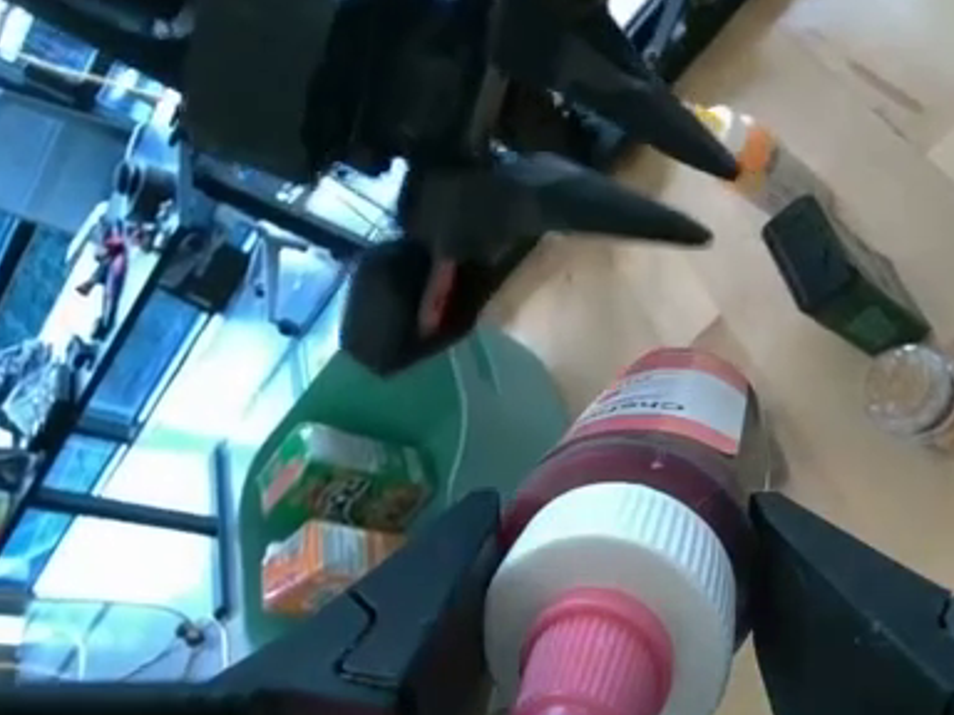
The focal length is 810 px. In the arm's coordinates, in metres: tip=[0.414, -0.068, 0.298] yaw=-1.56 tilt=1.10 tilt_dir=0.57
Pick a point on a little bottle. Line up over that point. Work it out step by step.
Little bottle: pixel (649, 418)
Where the gripper would land: (618, 527)
Offset right in the image ≈ 0.007 m
Offset up in the image ≈ 0.014 m
Image right, in the arm's axes = (cos(yaw), sin(yaw)) = (cos(-1.56), sin(-1.56)) = (0.011, -1.000)
Image up, in the arm's axes = (-sin(yaw), cos(yaw)) = (1.000, 0.011)
Move = offset right × image right + offset up × image up = 0.007 × (0.011, -1.000) + 0.014 × (1.000, 0.011) = (0.014, -0.007) m
Target = tip + move = (0.414, -0.068) + (0.014, -0.007) = (0.428, -0.075) m
Length of the move = √(0.014² + (-0.007)²) = 0.016 m
Already lined up (within 0.02 m)? 0.016 < 0.02, so yes
